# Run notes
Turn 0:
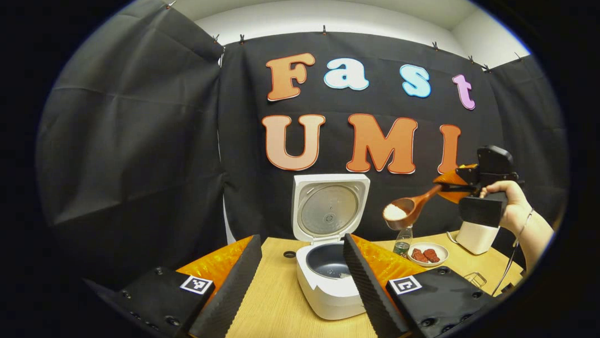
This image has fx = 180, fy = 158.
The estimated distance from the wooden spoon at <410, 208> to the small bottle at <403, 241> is 30 centimeters.
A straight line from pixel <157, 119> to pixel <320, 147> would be 74 centimeters long.
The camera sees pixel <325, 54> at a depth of 78 centimeters.
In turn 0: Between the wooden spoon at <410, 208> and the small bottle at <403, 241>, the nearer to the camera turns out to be the wooden spoon.
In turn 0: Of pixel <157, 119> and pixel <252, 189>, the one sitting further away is pixel <252, 189>.
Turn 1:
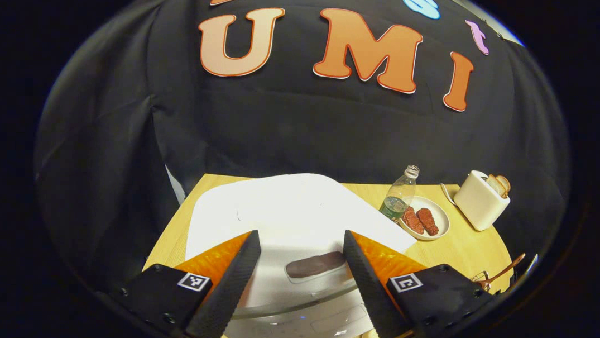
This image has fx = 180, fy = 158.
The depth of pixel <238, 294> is 8 centimeters.
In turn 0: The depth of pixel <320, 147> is 84 centimeters.
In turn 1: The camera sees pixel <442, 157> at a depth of 61 centimeters.
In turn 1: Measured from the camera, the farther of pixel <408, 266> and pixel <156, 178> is pixel <156, 178>.
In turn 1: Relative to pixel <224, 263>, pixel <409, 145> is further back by 50 centimeters.
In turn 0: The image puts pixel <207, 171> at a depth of 84 centimeters.
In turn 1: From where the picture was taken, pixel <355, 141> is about 60 centimeters away.
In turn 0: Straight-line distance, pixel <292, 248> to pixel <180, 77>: 104 centimeters.
